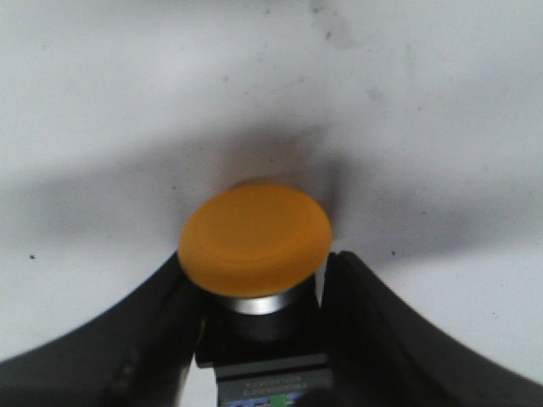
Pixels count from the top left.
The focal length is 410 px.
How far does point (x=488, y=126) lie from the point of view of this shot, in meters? roughly 0.117 m
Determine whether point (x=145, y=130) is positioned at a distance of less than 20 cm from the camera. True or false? true
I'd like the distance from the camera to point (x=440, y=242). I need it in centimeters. roughly 13.6 cm
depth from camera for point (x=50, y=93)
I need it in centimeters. roughly 10.3 cm
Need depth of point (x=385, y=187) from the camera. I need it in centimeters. roughly 12.4 cm
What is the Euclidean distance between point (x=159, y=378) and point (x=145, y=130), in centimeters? roughly 6.0 cm
